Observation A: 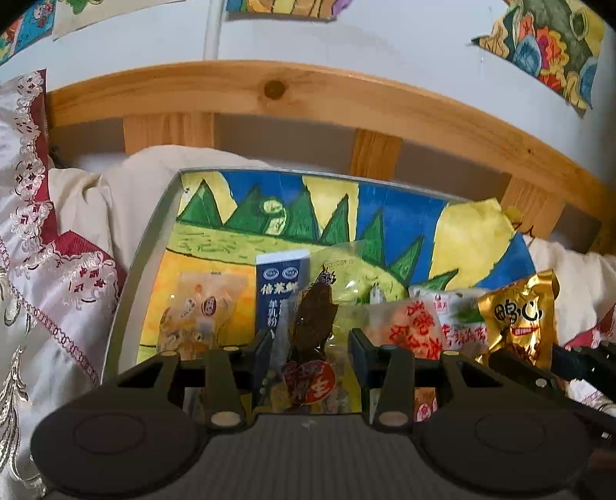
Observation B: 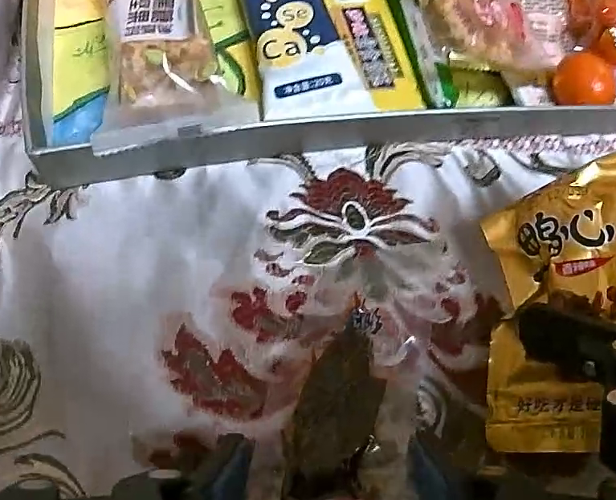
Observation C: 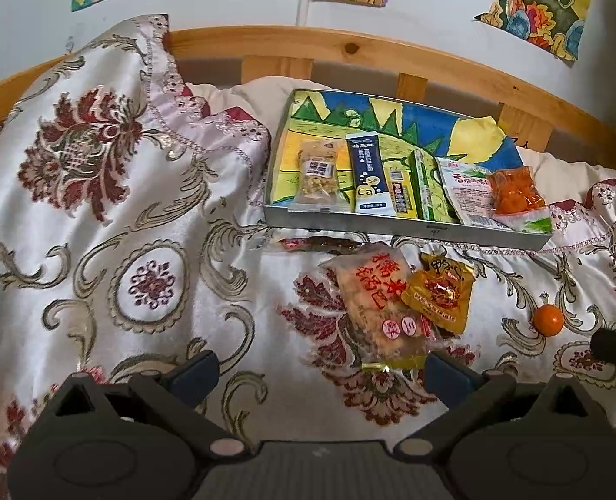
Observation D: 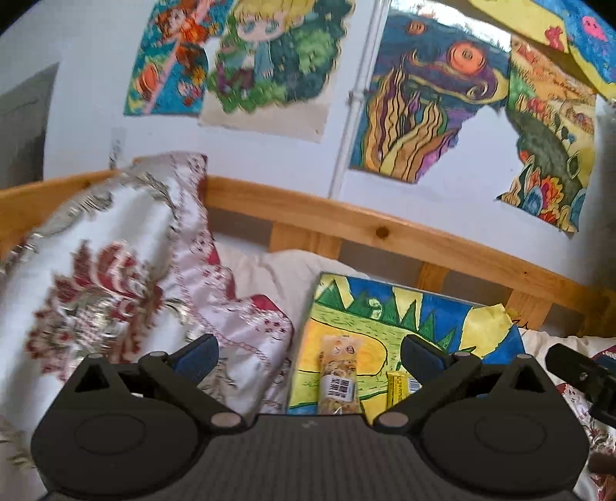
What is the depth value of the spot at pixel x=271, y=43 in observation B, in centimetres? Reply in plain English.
Around 24.7 cm.
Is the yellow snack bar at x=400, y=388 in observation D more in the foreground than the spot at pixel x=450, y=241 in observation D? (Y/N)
Y
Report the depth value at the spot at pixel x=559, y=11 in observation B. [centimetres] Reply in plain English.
The depth is 30.4 cm.
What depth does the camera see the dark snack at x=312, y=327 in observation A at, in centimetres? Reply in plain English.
It's roughly 15.0 cm from the lens.
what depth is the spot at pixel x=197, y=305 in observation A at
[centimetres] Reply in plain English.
18.3 cm, roughly.
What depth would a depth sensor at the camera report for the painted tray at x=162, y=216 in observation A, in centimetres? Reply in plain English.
The camera is 22.1 cm from the painted tray at x=162, y=216 in observation A.
